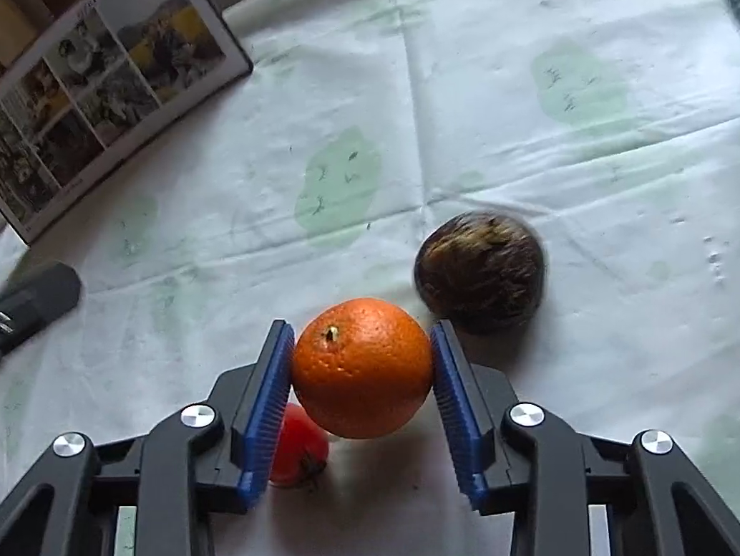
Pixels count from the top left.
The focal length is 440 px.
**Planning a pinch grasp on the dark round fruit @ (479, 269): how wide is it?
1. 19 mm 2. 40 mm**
2

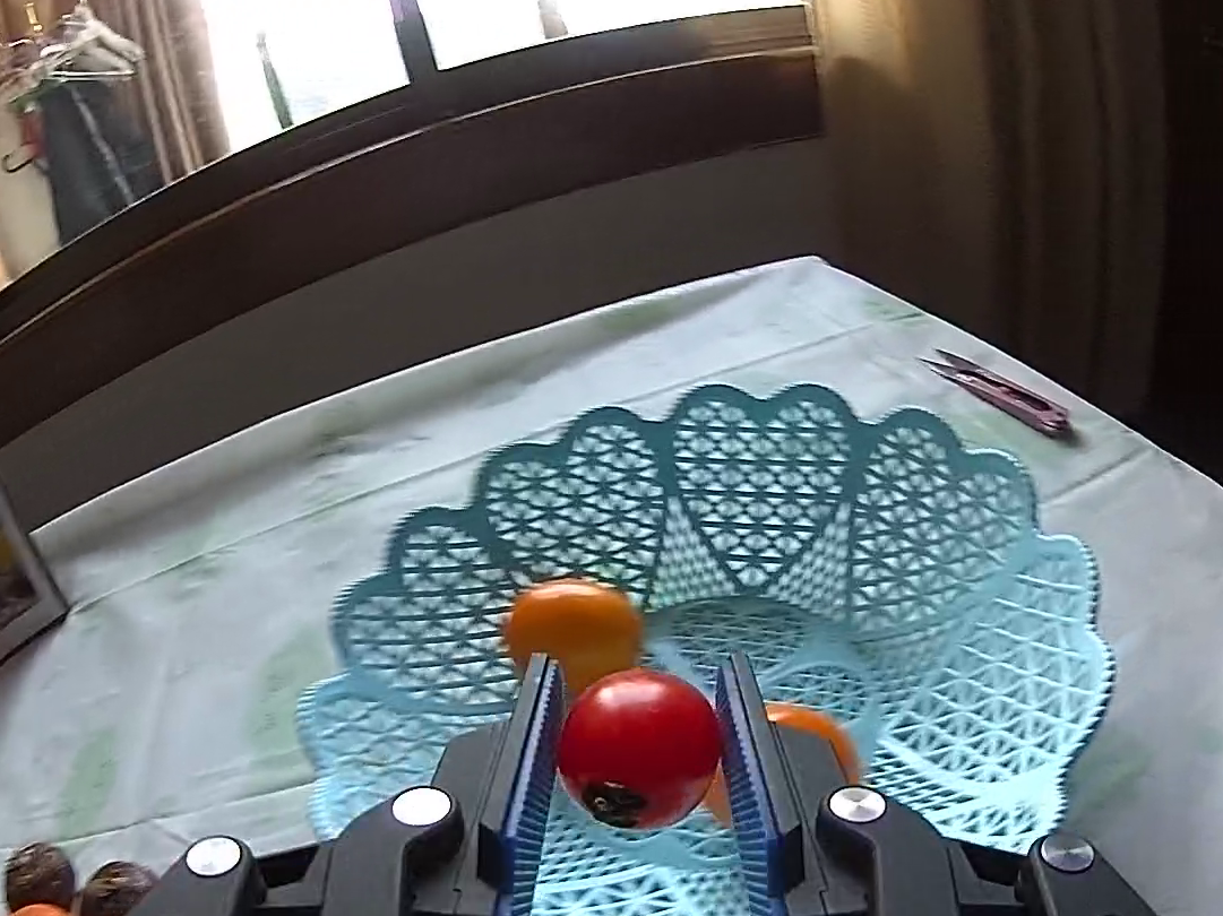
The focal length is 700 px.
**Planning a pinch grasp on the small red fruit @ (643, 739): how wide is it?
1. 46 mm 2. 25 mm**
2

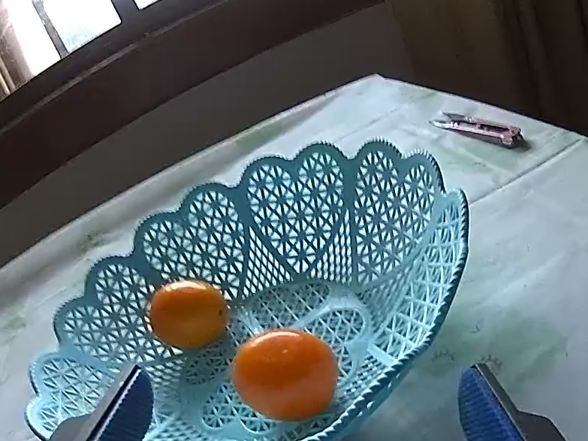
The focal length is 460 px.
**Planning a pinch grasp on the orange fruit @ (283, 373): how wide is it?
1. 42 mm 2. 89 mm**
1

